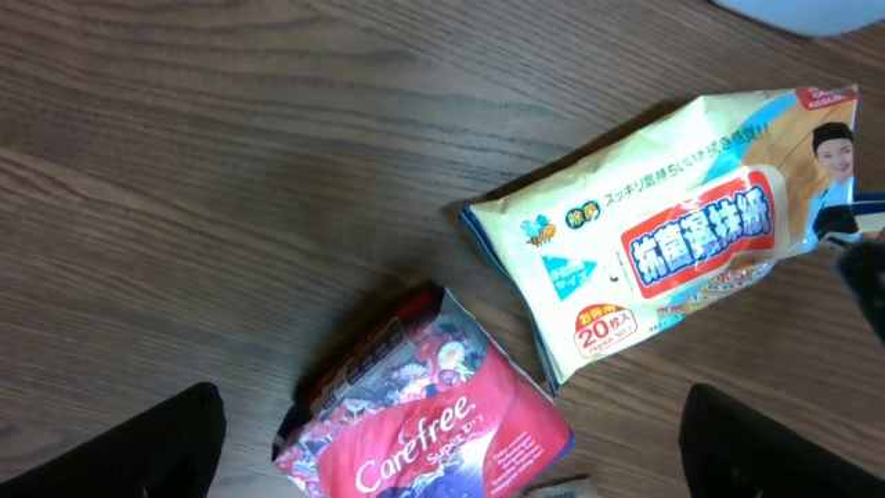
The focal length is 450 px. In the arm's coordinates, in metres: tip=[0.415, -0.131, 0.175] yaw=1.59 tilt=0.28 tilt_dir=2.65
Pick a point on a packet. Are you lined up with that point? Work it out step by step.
Packet: pixel (661, 223)
Going straight down, the gripper lands at: (400, 243)
Error right in the picture ~ 0.139 m
Error up in the picture ~ 0.018 m
Picture right, in the arm's axes = (cos(yaw), sin(yaw)) = (cos(1.59), sin(1.59)) = (-0.019, 1.000)
Picture up, in the arm's axes = (-sin(yaw), cos(yaw)) = (-1.000, -0.019)
Move = error right * picture right + error up * picture up = 0.139 * (-0.019, 1.000) + 0.018 * (-1.000, -0.019) = (-0.021, 0.139) m
New position = tip + move = (0.415, -0.131) + (-0.021, 0.139) = (0.394, 0.008) m
Distance to move = sqrt((-0.021)**2 + 0.139**2) = 0.141 m
Lined up (within 0.02 m)? 0.141 >= 0.02, so no
